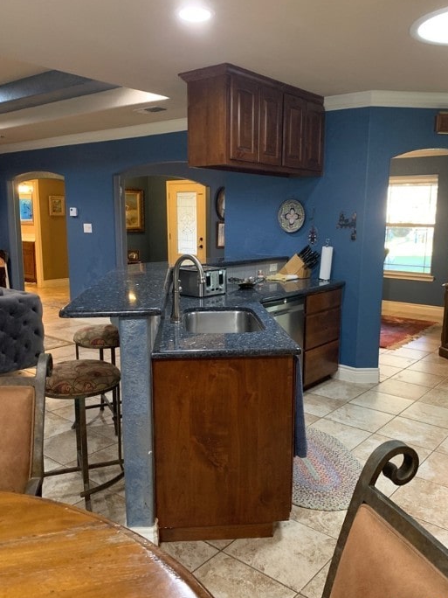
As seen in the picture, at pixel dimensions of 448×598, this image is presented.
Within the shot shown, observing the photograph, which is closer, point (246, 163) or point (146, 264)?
point (246, 163)

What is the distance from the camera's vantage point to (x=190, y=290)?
11.0 ft

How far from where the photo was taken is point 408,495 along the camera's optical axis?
8.34ft

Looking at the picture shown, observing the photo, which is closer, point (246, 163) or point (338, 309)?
point (246, 163)

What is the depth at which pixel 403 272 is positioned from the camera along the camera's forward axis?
296 inches

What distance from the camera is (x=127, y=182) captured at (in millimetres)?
9916

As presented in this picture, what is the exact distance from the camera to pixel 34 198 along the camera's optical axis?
395 inches

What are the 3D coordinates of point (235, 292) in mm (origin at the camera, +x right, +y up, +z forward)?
(89, 51, 3642)

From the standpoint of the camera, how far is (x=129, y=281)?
2.99m

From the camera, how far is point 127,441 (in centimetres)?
204

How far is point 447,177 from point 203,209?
3.90 m

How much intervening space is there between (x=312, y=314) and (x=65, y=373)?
2.16 m

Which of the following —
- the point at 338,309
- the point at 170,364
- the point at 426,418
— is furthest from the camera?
the point at 338,309

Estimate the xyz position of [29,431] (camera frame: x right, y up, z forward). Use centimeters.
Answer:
(-60, -40, 144)

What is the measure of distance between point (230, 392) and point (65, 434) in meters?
1.74

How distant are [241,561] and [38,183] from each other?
9528mm

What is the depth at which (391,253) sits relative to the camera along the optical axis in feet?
25.3

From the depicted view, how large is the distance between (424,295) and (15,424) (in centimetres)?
697

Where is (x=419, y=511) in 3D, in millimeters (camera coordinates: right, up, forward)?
(1007, -1094, 2398)

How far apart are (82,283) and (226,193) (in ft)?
10.3

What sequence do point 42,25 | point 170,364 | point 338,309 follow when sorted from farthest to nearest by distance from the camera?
1. point 338,309
2. point 42,25
3. point 170,364

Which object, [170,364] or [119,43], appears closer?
[170,364]

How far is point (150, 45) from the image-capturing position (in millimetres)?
2806
